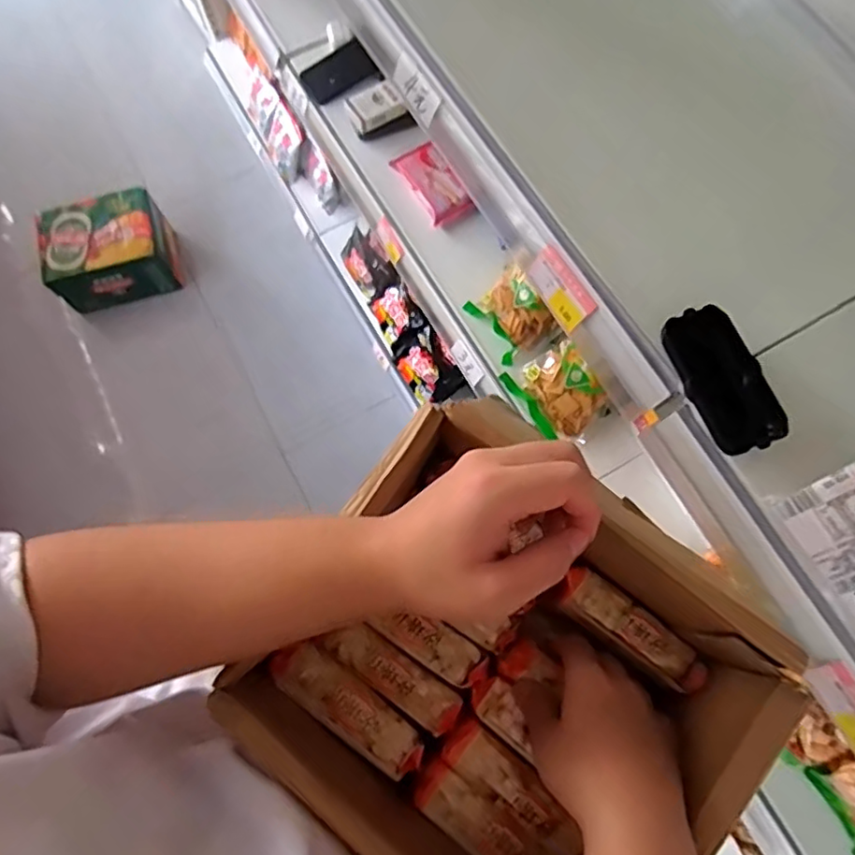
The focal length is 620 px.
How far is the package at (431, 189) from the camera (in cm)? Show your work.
Edge pixels: (408, 151), (458, 220)
Actual span ≈ 13.3 cm
Span in the image = sqrt((458 - 408)^2 + (220 - 151)^2) = 85 px
Depth = focal length * actual span / span in the image = 620 * 13.3 / 85 = 97.0 cm
